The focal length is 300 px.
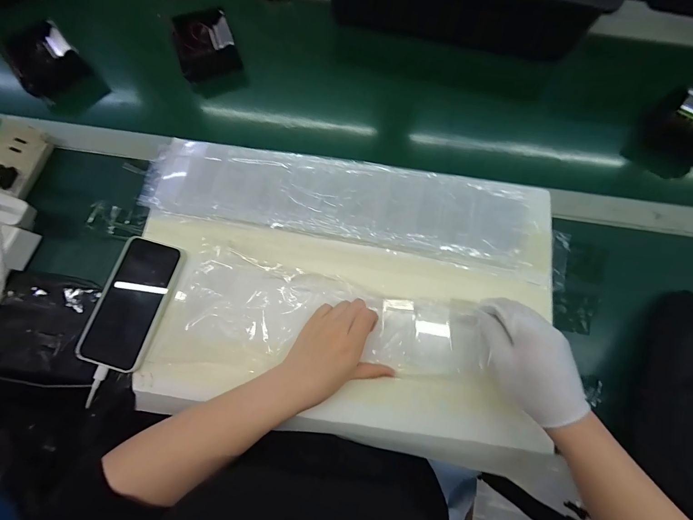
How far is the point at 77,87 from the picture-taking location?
46.9cm

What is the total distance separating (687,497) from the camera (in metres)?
0.28

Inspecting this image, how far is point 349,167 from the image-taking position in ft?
1.33

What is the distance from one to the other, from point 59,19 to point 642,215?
3.207 ft

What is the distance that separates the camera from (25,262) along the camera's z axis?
0.39m

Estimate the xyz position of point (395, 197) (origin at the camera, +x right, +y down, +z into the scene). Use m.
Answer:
(0.064, -0.082, 0.395)

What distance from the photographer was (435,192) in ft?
1.29

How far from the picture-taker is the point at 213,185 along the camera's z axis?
1.302ft

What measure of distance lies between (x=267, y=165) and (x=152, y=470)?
0.35 m

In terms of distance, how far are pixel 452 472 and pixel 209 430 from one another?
0.35 metres

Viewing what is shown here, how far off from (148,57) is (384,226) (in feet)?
2.15

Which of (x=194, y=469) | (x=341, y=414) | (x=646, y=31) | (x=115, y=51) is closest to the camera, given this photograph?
(x=194, y=469)

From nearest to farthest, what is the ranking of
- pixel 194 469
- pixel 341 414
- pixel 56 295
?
1. pixel 194 469
2. pixel 341 414
3. pixel 56 295

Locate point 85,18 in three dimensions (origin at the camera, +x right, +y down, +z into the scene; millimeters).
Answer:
(-471, -435, 549)

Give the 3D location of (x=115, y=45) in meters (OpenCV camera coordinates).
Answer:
(-0.452, -0.422, 0.596)

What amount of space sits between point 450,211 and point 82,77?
0.59 meters

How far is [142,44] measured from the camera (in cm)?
62.4

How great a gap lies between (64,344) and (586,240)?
0.67 m

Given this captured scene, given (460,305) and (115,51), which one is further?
(115,51)

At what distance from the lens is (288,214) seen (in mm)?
388

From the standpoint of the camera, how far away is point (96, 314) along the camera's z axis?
37.3 cm

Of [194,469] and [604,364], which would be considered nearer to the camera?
[194,469]

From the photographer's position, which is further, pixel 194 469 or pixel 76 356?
pixel 76 356
